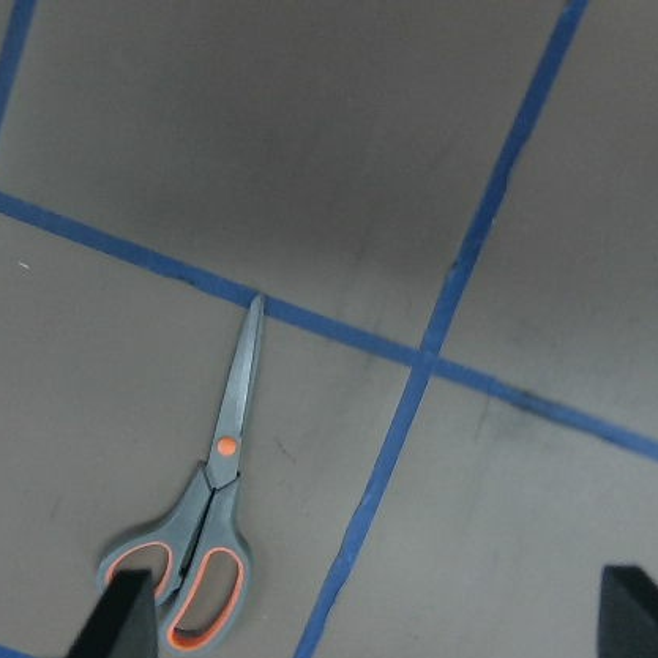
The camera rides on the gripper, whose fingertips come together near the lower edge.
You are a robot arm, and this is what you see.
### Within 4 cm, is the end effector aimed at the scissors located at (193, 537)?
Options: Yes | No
No

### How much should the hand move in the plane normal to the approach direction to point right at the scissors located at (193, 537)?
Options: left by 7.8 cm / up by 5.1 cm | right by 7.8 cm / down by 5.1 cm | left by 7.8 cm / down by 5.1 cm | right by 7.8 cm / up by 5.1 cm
left by 7.8 cm / down by 5.1 cm

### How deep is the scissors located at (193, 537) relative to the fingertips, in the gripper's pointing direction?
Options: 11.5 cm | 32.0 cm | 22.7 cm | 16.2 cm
22.7 cm

